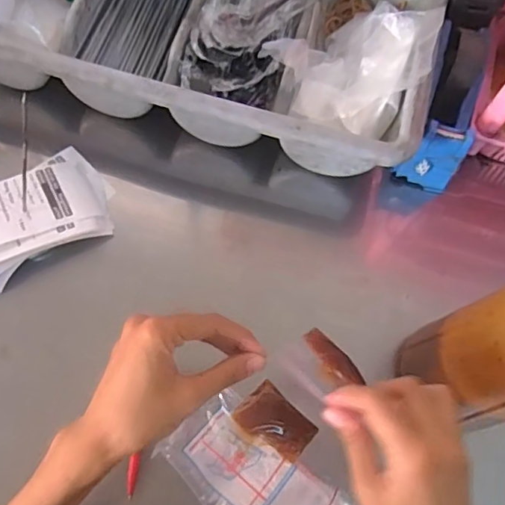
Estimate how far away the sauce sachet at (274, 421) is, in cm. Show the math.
Edges: (246, 397), (302, 451)
Actual size ≈ 7.0 cm
Size in pixels = √((302 − 246)² + (451 − 397)²) = 78 px
Focal length ≈ 520 px
Depth = focal length × actual size / size in pixels = 520 × 7.0 / 78 = 46.7 cm
